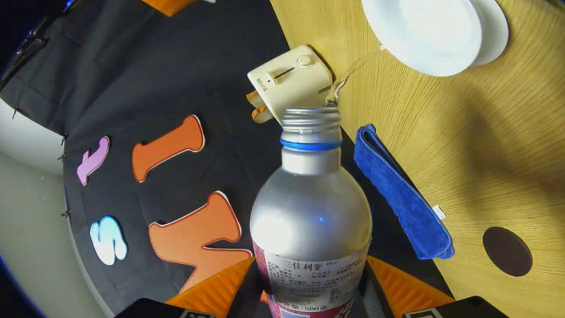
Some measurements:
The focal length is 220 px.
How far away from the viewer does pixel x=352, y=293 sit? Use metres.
0.098m from the camera.

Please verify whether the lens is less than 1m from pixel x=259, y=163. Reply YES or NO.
YES

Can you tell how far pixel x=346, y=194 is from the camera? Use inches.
I'd estimate 3.6in.

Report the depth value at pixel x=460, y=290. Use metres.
About 0.277m.

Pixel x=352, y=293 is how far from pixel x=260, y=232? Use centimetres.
Just about 6.9cm.

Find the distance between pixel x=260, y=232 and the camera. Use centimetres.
9.5cm or so.

